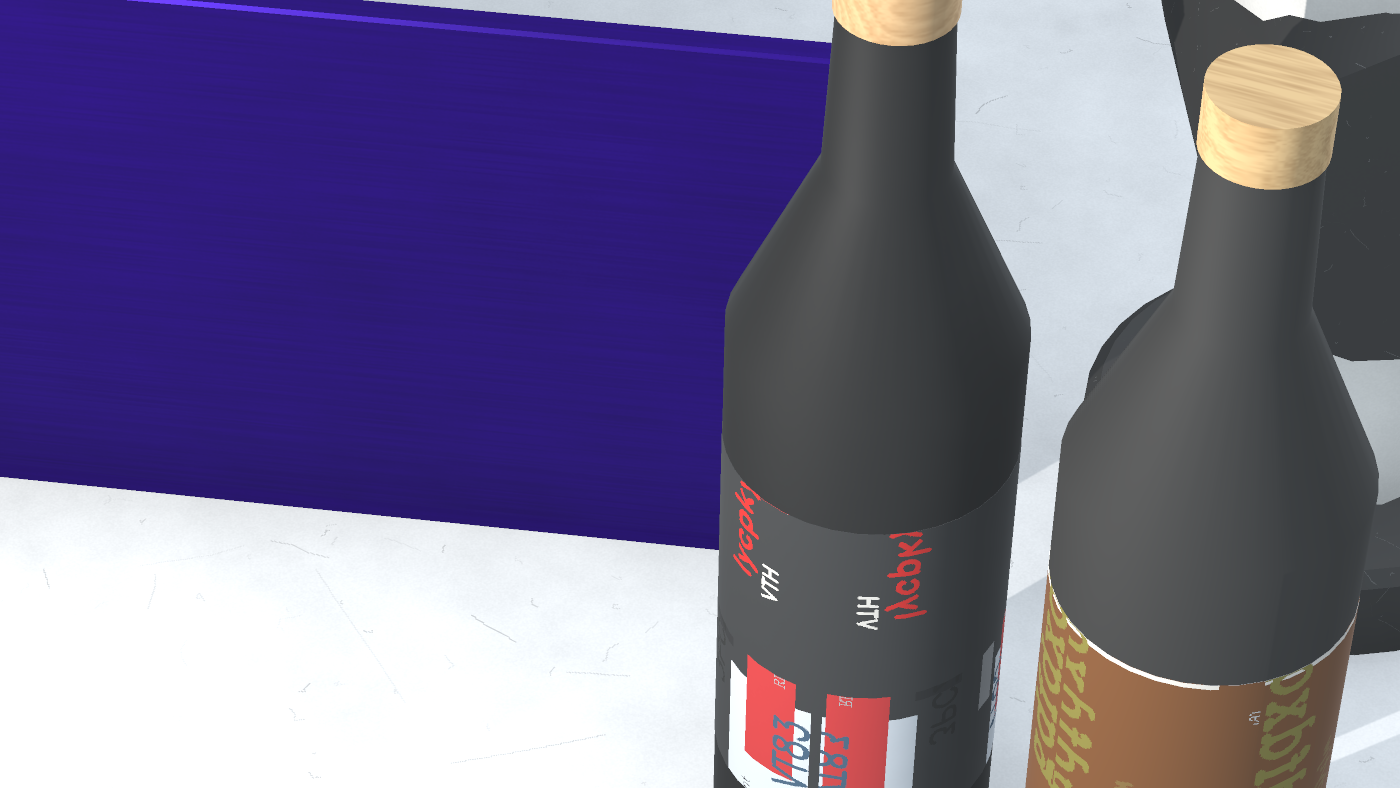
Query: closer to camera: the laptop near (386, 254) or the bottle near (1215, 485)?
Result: the bottle
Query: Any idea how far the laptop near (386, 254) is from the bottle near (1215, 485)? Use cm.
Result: 28.8 centimeters
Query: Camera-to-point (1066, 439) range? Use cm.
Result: 95.5 centimeters
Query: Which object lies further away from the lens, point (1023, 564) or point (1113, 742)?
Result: point (1023, 564)
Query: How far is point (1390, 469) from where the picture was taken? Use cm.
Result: 115.2 centimeters
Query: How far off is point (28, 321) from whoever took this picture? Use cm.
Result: 115.2 centimeters
